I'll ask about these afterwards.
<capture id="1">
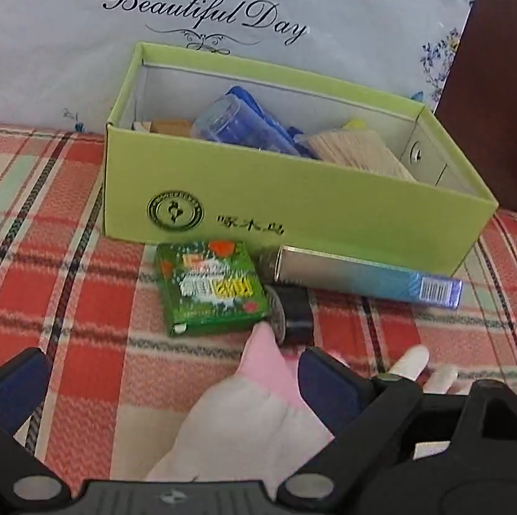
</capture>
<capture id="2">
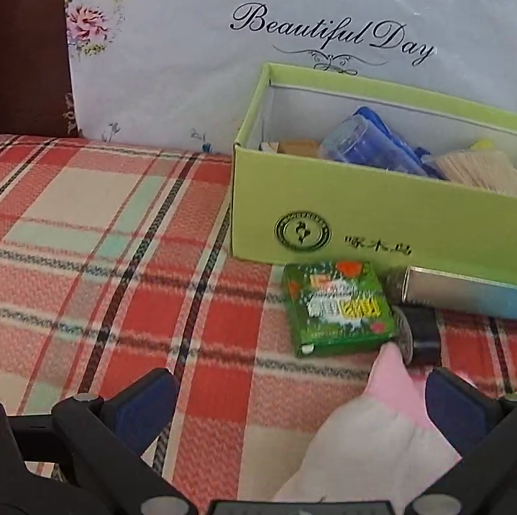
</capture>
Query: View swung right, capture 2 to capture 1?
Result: yes
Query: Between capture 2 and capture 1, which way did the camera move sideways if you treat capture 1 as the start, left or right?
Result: left
